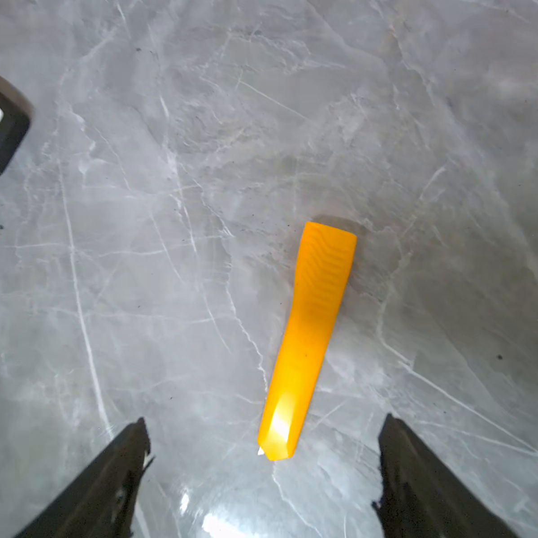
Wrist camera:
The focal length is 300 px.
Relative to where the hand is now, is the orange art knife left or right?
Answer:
right
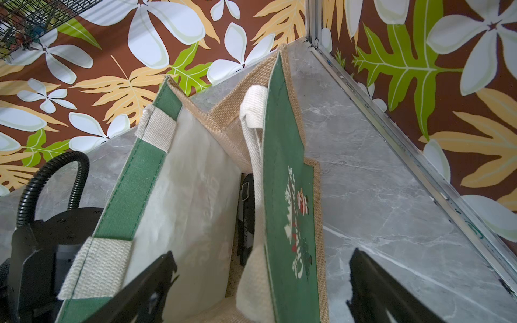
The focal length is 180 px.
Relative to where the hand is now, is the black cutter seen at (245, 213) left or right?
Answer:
left
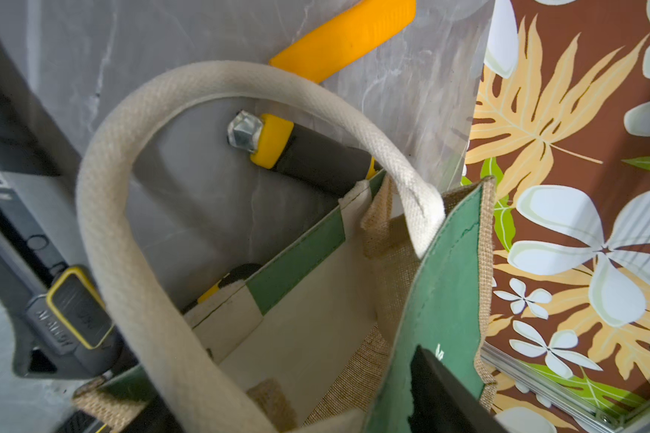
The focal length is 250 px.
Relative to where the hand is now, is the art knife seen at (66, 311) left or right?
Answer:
left
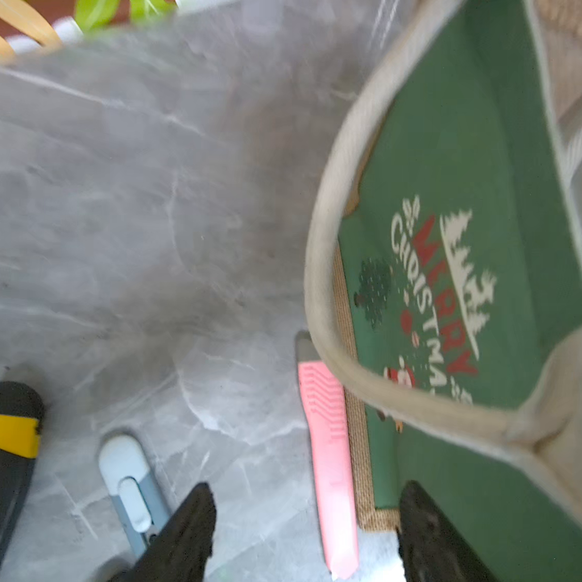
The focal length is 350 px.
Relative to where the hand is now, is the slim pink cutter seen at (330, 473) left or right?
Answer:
right
